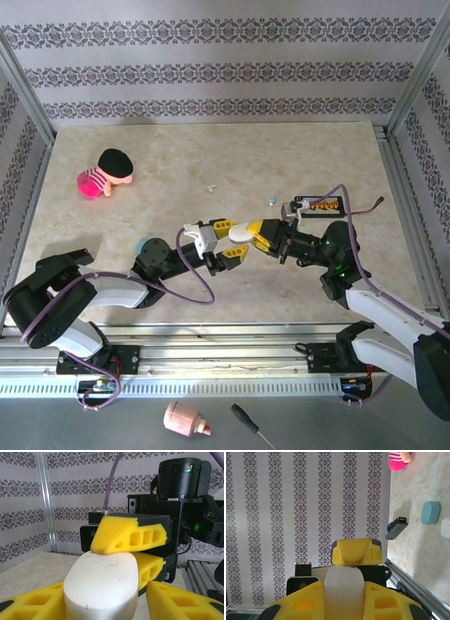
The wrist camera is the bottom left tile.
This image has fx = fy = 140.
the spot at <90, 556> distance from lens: 3.5 in
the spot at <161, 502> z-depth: 5.4 in
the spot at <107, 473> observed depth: 24.5 in
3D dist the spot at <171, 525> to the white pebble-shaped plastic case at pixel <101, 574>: 3.4 in
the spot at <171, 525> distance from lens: 5.0 in
